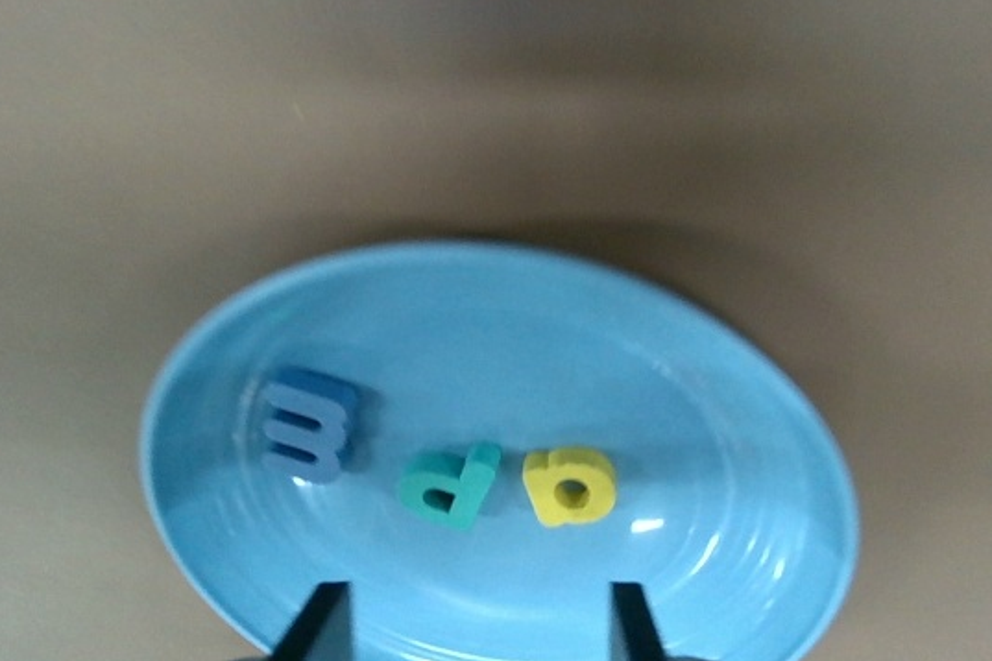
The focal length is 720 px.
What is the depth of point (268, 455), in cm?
20.6
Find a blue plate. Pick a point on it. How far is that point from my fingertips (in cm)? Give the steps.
Where the fingertips would meet: pixel (479, 616), depth: about 16.4 cm
Blue plate: pixel (516, 348), depth: about 18.5 cm
Ahead = object depth - fingertip depth = 18.5 - 16.4 = 2.1 cm
Right of the fingertips: about 0.8 cm
Down from the fingertips: about -6.2 cm
Straight-line distance = sqrt(ahead^2 + right^2 + down^2) = sqrt(2.1^2 + 0.8^2 + (-6.2)^2) = 6.6 cm
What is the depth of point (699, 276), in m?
0.175
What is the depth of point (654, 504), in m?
0.212
